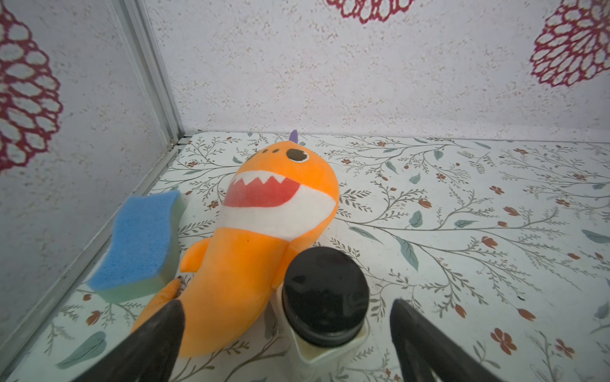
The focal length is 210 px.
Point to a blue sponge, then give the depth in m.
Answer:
[138, 241], 0.217 m

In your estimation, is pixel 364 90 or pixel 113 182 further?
pixel 364 90

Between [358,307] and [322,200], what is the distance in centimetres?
8.7

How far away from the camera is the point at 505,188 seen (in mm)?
288

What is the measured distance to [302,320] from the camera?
3.94 inches

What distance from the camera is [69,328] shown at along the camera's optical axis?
186 millimetres

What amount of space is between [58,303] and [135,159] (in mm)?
215

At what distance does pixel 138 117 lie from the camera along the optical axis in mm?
369

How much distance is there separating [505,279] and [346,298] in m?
0.21

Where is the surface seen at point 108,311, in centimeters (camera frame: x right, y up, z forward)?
(-16.6, -10.5, 19.5)

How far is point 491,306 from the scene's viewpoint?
18.7cm

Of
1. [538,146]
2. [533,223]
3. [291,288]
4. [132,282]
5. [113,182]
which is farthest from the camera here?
[538,146]

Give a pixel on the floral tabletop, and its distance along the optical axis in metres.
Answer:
[462,231], 0.243 metres

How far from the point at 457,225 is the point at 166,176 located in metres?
0.40

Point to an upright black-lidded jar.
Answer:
(325, 294)

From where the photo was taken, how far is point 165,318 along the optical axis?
0.08m

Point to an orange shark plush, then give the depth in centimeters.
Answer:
(260, 237), 16.5 centimeters

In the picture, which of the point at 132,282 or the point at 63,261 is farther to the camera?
the point at 63,261

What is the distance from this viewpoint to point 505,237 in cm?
23.6

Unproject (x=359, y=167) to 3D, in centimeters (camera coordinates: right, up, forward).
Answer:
(10.7, 3.0, 33.2)

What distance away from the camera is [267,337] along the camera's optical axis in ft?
0.57
